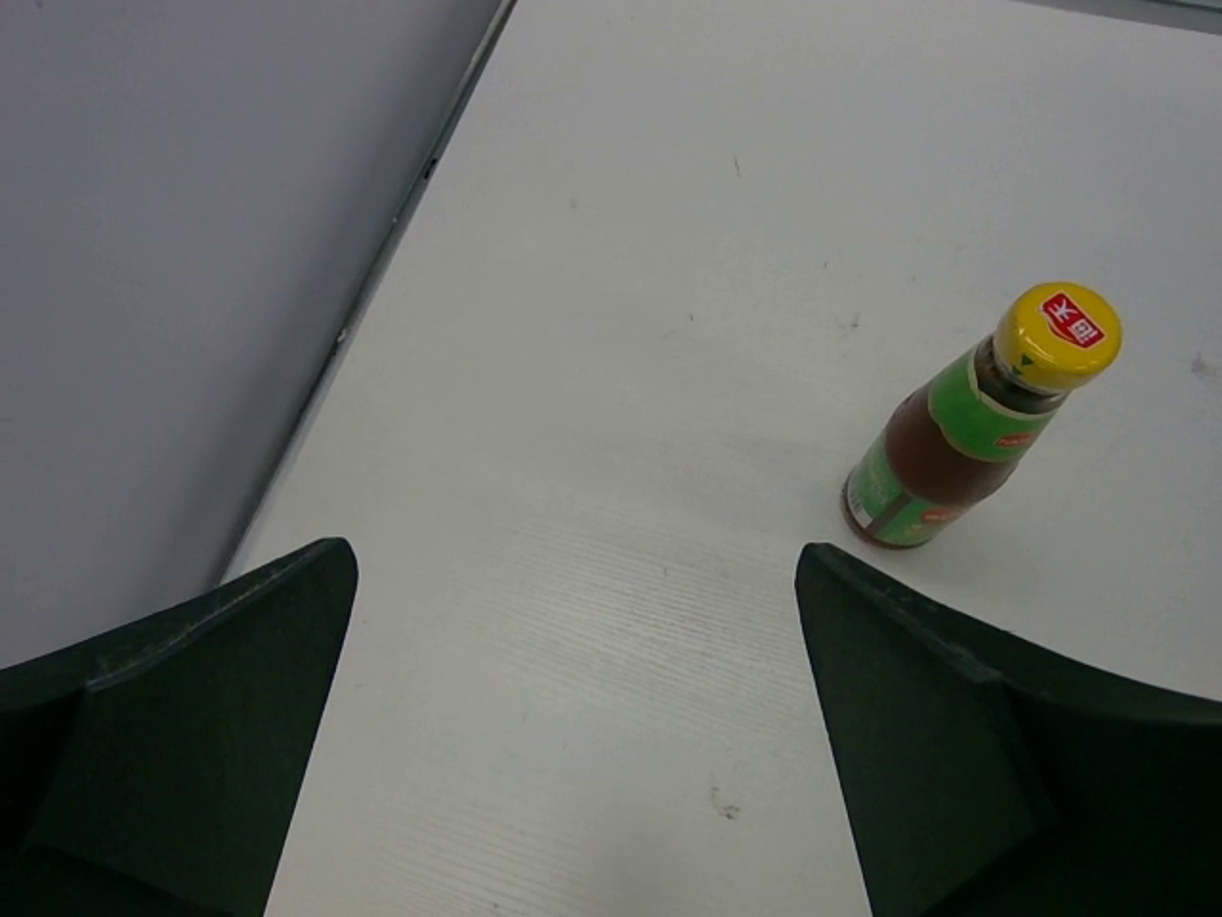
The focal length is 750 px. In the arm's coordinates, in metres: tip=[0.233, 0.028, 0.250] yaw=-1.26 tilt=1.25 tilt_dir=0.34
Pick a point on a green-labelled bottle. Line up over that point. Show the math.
Green-labelled bottle: at (978, 426)
Going straight down, the gripper lands at: (622, 680)
Error right in the picture: about 0.128 m
Error up in the picture: about 0.069 m
Picture right, in the arm's axes = (cos(yaw), sin(yaw)) = (cos(-1.26), sin(-1.26)) = (0.306, -0.952)
Picture up, in the arm's axes = (-sin(yaw), cos(yaw)) = (0.952, 0.306)
Move = error right * picture right + error up * picture up = 0.128 * (0.306, -0.952) + 0.069 * (0.952, 0.306) = (0.105, -0.101) m
New position = tip + move = (0.233, 0.028) + (0.105, -0.101) = (0.338, -0.073) m
Distance to move = sqrt(0.105^2 + (-0.101)^2) = 0.146 m
Lined up to begin with (within 0.02 m)? 0.146 >= 0.02, so no
